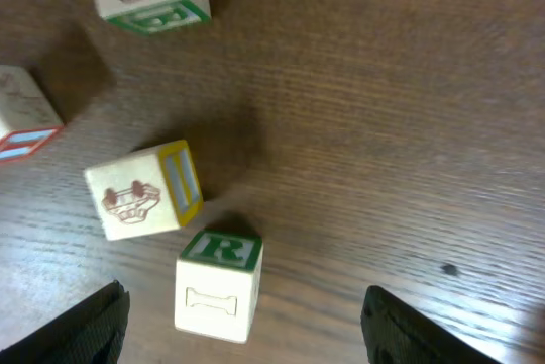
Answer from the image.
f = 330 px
Alignment to the red-bordered block @ (20, 143), two components please: lateral and vertical. (in cm) Just the number. Count right and up as positive. (-9.4, 2.9)
Is the plain-topped block @ (143, 185) located on the left relative to the gripper in this image? (Y/N) Y
Per the end effector's camera, does it need to go up or down to point at the plain-topped block @ (143, 185)? up
How far is the red-bordered block @ (20, 143) in front of your fingers, counting only the gripper's forward direction, in cm? Just the number. 5.8
